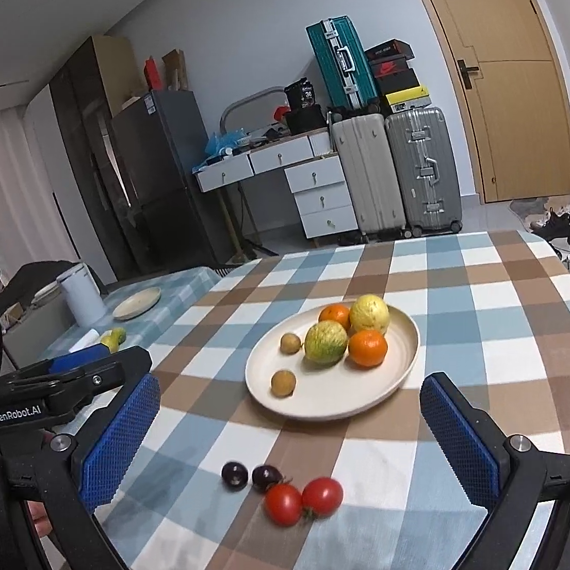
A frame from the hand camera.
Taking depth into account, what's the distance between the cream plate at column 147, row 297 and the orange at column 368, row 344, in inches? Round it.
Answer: 36 inches.
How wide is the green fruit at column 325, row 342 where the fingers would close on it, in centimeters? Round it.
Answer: 5 centimeters.
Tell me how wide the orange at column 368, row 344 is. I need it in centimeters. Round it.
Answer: 4 centimeters.
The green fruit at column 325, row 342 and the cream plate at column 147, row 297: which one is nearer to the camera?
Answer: The green fruit.
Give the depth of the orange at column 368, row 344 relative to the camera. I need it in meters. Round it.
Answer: 0.32 meters.
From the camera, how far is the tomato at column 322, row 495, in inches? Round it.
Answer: 8 inches.
